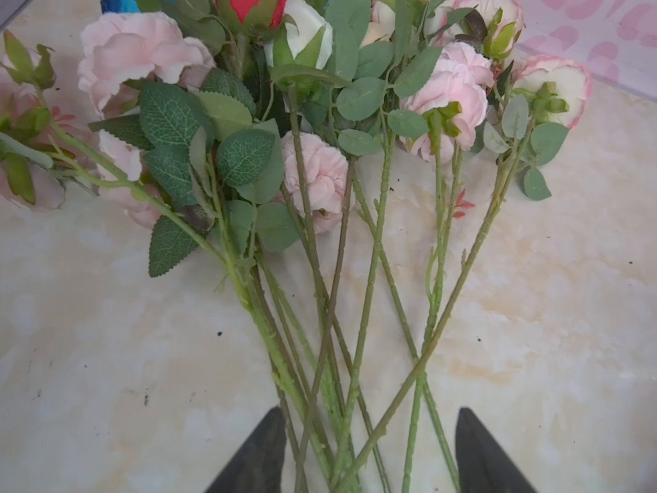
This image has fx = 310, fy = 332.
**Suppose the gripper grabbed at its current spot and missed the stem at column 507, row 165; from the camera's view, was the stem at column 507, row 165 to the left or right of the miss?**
right

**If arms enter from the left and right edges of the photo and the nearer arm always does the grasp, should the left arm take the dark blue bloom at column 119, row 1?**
yes

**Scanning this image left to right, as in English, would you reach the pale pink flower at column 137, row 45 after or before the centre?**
before

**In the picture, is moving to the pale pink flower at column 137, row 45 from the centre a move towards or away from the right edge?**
away from

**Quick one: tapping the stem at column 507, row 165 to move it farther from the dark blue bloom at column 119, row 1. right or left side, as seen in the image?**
left

